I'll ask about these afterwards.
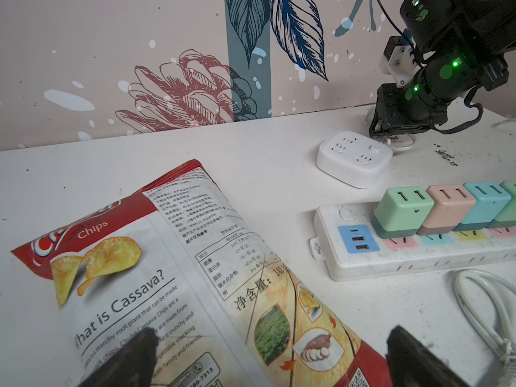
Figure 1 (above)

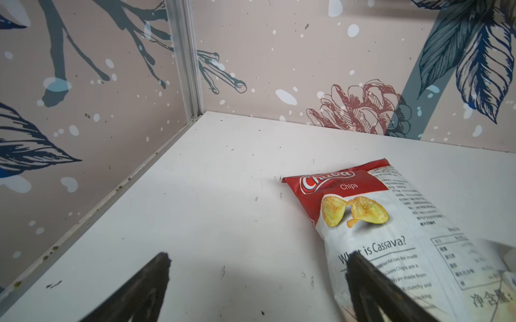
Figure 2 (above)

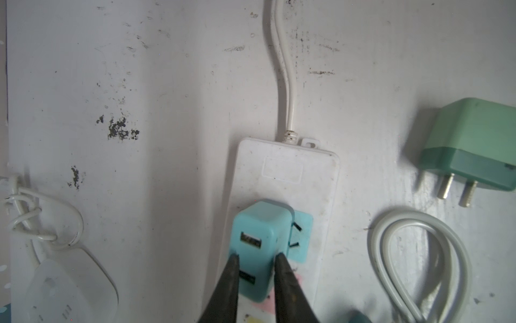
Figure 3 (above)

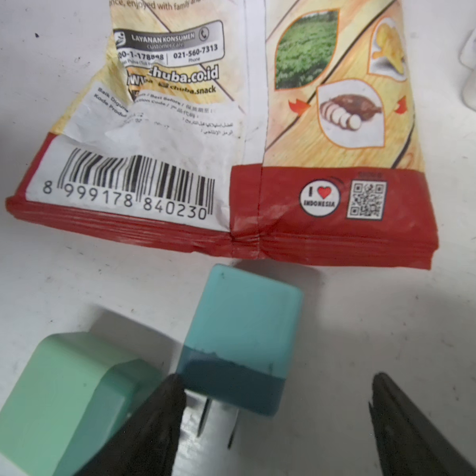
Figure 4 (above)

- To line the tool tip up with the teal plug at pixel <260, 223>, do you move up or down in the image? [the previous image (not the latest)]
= up
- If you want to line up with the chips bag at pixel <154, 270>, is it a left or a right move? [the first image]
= left
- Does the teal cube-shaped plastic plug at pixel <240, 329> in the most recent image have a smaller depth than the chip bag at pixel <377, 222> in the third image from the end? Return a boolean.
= True
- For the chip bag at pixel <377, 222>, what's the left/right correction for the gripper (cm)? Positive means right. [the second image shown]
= 12.0
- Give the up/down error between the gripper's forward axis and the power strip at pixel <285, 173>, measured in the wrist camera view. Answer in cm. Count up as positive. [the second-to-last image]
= 1.7
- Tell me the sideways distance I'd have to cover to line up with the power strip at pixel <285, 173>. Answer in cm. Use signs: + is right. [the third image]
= 2.2
